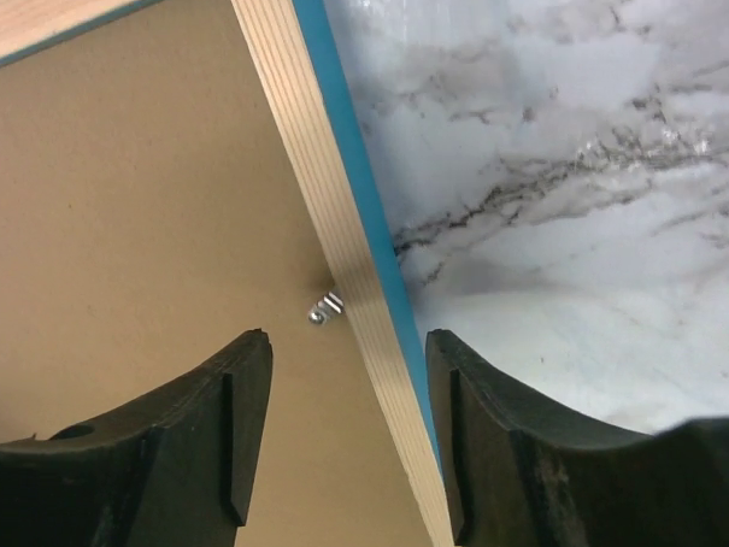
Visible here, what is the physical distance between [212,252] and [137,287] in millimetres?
44

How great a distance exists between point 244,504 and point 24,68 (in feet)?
0.49

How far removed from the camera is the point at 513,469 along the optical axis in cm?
6.4

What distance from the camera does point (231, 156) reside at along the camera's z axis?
15.0cm

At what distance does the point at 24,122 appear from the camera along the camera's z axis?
6.42 inches

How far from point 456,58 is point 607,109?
0.04 m

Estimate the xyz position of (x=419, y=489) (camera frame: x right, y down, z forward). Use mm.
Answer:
(23, 90, 195)

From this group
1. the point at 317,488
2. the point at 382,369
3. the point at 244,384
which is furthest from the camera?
the point at 317,488

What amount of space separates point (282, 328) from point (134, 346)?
0.08 metres

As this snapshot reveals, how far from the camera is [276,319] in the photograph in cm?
18.1

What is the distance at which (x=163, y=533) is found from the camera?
0.07m

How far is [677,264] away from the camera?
0.455ft

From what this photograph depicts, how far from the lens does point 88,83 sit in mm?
149

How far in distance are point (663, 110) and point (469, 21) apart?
0.05 meters

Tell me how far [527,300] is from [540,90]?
67 mm

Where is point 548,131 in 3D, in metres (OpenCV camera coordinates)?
(0.051, -0.039, 0.129)

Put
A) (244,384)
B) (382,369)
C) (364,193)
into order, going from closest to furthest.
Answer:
(244,384) < (364,193) < (382,369)

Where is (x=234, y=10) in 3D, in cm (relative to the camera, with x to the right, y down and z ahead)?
(-3.5, -7.1, 12.8)

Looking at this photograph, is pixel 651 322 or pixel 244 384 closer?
pixel 244 384

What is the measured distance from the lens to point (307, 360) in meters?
0.19

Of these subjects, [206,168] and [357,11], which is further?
[206,168]

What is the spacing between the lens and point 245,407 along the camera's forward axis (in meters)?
0.12

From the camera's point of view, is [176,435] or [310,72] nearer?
[176,435]
